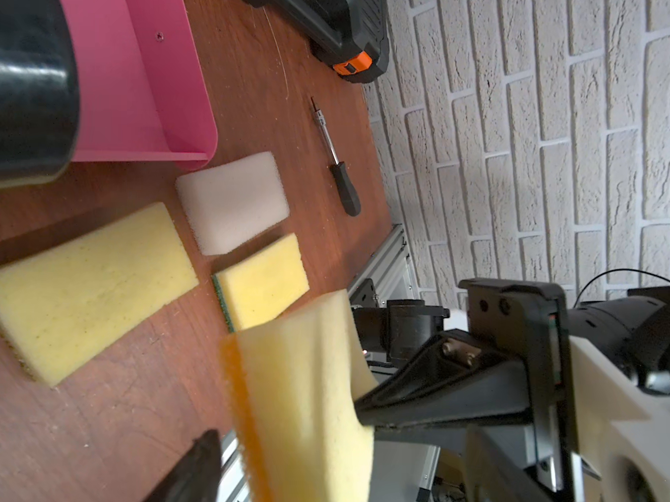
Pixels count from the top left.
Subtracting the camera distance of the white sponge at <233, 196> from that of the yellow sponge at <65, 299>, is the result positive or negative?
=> negative
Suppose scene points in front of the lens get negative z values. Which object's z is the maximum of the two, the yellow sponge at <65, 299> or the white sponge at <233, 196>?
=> the yellow sponge
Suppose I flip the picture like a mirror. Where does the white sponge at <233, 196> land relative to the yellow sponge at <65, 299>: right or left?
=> left
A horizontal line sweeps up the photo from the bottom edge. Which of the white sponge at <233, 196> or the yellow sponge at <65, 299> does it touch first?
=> the yellow sponge
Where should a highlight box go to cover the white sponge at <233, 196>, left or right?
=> left
